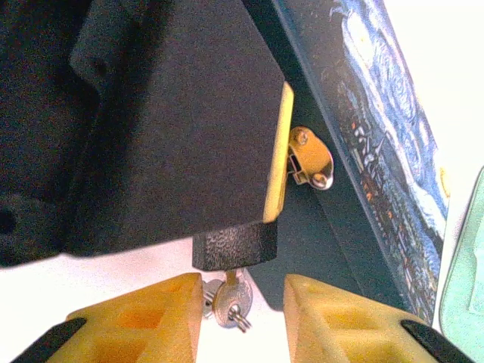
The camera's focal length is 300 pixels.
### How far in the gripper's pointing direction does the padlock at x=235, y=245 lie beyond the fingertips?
Approximately 0.6 centimetres

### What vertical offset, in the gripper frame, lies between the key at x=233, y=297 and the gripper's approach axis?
Down: 0.7 centimetres

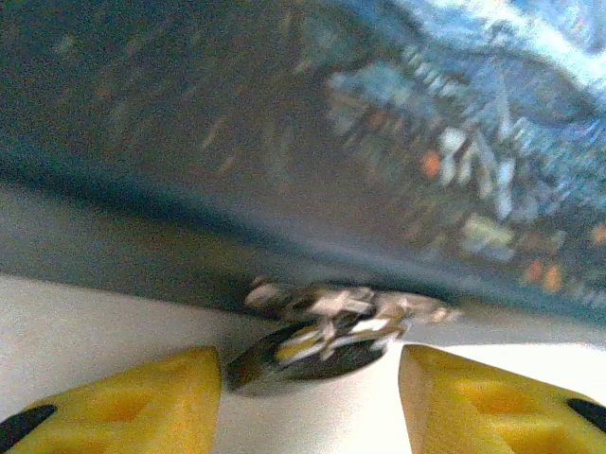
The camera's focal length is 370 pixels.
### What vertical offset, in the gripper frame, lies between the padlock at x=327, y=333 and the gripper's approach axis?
Up: 2.3 centimetres

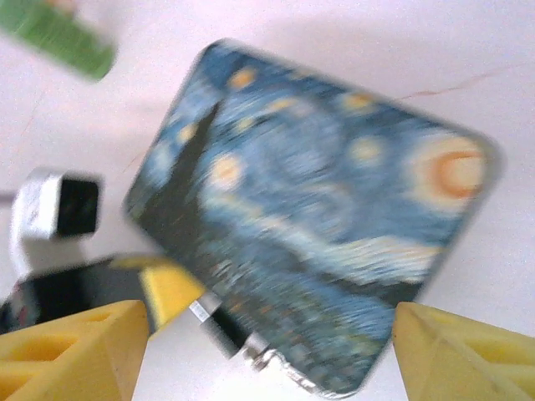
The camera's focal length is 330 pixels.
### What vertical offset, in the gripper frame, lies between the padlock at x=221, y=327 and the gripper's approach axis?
Down: 9.2 centimetres

